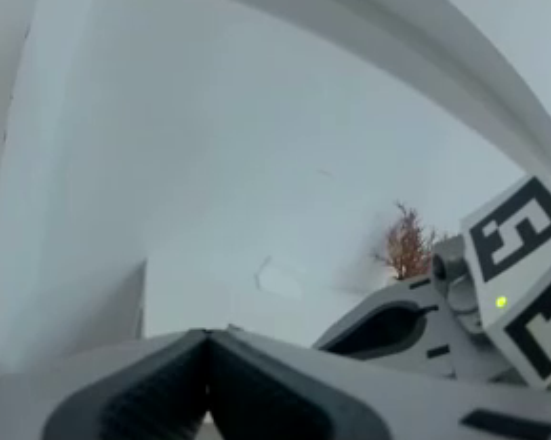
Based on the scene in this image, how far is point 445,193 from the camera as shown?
879mm

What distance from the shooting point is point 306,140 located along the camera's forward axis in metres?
0.628

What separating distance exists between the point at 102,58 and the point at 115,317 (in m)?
0.555

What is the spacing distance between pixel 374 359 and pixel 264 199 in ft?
1.585

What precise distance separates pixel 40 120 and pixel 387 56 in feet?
2.528

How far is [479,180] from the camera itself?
94.9 cm

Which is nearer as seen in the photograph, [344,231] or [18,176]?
[18,176]

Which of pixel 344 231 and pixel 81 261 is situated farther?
pixel 344 231

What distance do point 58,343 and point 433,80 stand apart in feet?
3.912

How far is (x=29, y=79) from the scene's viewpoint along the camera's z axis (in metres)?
0.265

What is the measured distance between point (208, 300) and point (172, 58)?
1.523 ft

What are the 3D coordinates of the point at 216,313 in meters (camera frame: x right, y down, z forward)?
(-0.098, 0.164, 0.485)

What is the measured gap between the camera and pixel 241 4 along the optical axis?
0.481 meters

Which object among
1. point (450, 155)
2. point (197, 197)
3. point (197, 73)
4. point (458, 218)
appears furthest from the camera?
point (458, 218)

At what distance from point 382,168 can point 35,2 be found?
2.570ft

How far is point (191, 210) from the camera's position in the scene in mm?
573

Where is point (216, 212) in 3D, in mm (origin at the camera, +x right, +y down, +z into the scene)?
(-123, -15, 596)

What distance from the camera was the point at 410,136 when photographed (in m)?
0.752

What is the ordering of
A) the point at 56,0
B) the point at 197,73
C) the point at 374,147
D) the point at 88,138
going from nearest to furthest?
the point at 56,0
the point at 88,138
the point at 197,73
the point at 374,147

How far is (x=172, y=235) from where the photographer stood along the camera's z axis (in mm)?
573

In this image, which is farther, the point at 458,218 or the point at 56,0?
the point at 458,218

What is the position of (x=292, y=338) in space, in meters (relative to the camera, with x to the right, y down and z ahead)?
(0.034, 0.207, 0.499)

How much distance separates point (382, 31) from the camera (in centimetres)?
62.5
